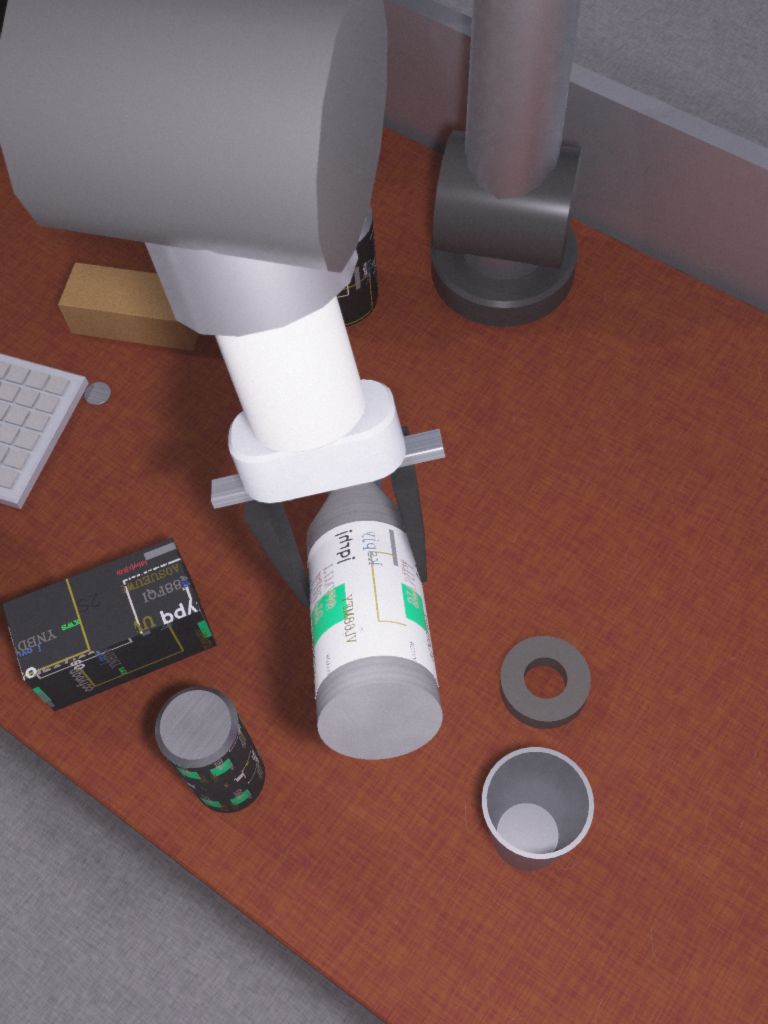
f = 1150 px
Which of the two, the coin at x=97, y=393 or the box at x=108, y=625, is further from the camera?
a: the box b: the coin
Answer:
b
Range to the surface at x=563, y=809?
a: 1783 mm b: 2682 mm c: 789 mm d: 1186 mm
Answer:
c
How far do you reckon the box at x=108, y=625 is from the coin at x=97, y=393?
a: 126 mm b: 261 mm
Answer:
b
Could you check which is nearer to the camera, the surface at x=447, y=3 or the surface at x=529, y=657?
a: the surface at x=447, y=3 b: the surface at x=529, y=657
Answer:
b
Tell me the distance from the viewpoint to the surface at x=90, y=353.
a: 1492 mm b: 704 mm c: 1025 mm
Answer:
c
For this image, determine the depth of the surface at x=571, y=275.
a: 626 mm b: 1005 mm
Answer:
b
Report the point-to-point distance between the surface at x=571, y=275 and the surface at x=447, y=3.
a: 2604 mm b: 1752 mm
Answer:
b
